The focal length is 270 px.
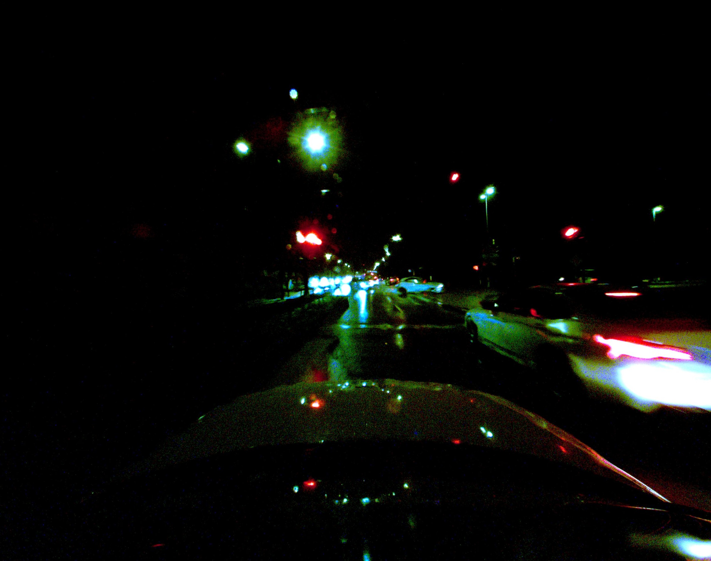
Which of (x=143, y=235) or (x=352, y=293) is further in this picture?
(x=352, y=293)

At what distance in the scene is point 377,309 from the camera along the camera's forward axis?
1303cm

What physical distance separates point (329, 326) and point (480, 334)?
473cm

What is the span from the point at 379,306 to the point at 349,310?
223cm

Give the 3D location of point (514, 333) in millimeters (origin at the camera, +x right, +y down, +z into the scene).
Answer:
(2443, 849, 4218)

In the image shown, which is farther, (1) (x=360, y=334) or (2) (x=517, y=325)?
(1) (x=360, y=334)

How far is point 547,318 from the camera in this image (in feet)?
11.9

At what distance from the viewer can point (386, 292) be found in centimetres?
2625

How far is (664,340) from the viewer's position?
2494 mm

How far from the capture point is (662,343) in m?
2.48

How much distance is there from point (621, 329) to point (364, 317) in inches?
321

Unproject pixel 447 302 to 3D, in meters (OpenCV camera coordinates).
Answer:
(5.23, 1.39, 16.00)

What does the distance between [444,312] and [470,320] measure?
5.51 meters

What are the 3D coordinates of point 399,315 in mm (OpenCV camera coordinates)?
(1580, 1485, 10779)

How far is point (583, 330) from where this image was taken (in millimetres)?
3013

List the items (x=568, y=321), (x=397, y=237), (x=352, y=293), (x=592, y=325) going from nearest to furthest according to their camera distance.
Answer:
1. (x=592, y=325)
2. (x=568, y=321)
3. (x=352, y=293)
4. (x=397, y=237)

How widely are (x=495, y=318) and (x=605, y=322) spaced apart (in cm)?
209

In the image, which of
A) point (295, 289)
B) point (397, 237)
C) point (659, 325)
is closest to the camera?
point (659, 325)

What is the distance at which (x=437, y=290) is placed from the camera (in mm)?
22989

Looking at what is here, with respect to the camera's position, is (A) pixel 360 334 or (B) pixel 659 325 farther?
(A) pixel 360 334

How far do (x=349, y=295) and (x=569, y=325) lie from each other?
65.4 feet

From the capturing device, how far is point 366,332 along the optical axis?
24.8 feet

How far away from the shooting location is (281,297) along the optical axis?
1847cm
